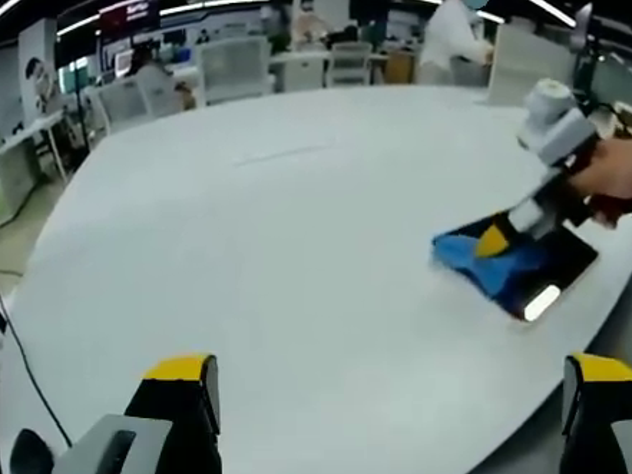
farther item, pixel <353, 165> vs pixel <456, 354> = pixel <353, 165>
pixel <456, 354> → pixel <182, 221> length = 40.4 cm
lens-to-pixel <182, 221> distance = 43.5 cm
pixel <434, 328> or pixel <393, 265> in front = pixel <434, 328>
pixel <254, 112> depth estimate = 91.7 cm
